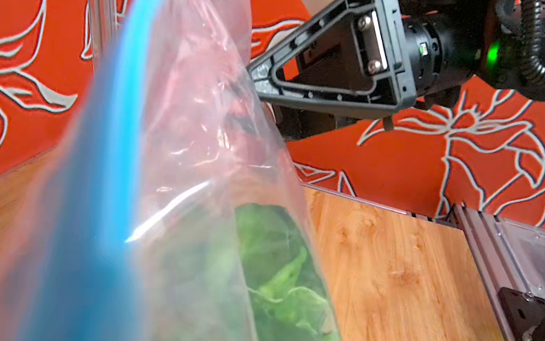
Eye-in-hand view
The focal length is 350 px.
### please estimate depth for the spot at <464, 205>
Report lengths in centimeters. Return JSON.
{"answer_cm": 67.5}

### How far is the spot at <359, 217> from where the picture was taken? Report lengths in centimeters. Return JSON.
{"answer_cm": 57.9}

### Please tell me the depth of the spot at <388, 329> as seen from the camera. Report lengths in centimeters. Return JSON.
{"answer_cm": 39.8}

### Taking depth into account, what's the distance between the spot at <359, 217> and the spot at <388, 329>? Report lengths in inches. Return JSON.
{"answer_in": 8.1}

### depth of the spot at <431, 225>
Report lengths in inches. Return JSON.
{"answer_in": 23.4}

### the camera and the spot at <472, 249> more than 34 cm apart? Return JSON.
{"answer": true}

